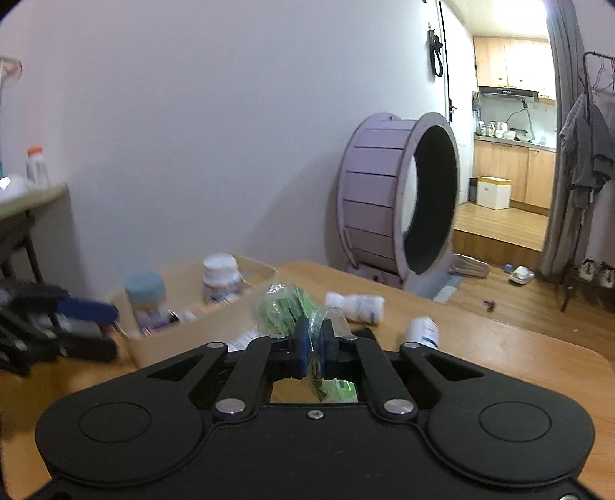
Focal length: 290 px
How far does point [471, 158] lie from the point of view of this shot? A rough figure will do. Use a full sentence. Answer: Measured from the camera, point [471, 158] is 2.78 m away.
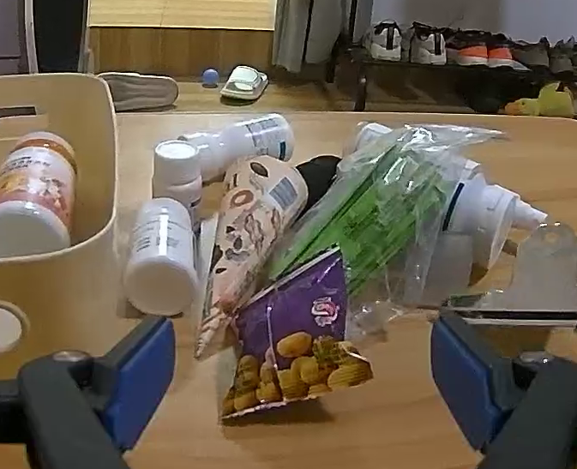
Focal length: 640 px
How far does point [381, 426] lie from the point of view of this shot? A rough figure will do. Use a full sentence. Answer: Measured from the camera, point [381, 426] is 0.24 m away.
